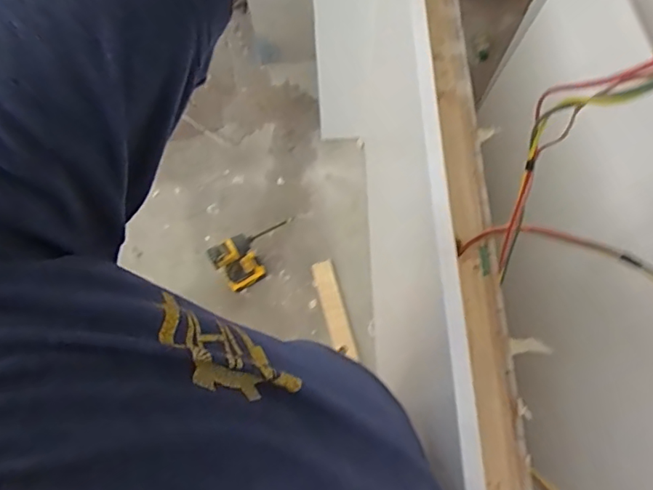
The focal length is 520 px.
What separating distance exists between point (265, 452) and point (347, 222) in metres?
1.420

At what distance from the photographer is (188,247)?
163.9 centimetres

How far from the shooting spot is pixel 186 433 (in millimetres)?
213

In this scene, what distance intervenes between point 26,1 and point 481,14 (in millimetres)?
1897

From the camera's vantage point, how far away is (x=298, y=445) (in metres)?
0.275

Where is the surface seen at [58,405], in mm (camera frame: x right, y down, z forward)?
(-93, 56, 182)

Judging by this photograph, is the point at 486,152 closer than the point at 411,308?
Yes

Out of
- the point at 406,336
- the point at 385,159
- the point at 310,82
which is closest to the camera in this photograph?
the point at 406,336

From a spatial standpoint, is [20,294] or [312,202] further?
[312,202]

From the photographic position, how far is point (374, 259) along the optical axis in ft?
5.247

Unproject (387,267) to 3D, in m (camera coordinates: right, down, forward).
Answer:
(0.186, 0.067, 1.584)

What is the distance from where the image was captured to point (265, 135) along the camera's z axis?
1.800 metres

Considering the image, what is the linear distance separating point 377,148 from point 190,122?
64.3 centimetres

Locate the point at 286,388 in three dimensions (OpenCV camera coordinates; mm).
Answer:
(-22, 78, 285)

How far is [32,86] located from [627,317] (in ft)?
2.533

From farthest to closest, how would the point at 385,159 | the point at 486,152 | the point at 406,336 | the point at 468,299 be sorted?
the point at 385,159
the point at 406,336
the point at 486,152
the point at 468,299

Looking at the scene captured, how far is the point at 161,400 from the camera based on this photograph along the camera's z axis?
21.1cm

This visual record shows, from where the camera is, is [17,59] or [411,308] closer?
[17,59]

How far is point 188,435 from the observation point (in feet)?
0.701

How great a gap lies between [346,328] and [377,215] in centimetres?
37.0

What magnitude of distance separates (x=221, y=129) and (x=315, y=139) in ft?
1.077

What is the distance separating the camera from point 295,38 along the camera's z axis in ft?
6.174

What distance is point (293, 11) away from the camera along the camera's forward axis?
71.57 inches
